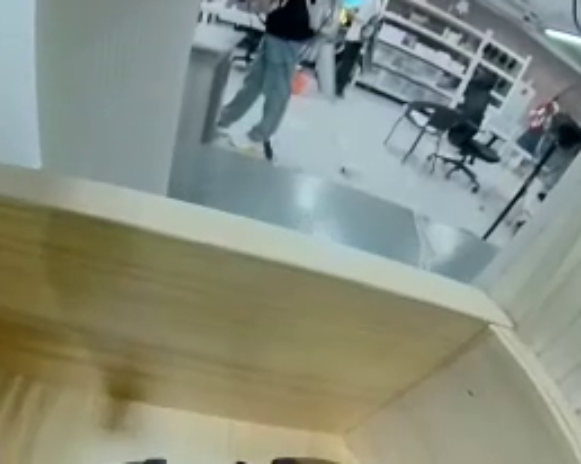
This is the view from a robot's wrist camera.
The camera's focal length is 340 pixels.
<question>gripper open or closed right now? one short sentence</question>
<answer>Can't tell, only small dark bits show at the bottom edge of the frame.</answer>
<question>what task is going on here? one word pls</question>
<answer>Unclear</answer>
<question>Which one is deeper in the image, the point at (251, 282) or the point at (350, 161)?</question>
<answer>the point at (350, 161)</answer>
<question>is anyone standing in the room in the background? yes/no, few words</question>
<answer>Yes, someone in loose pants.</answer>
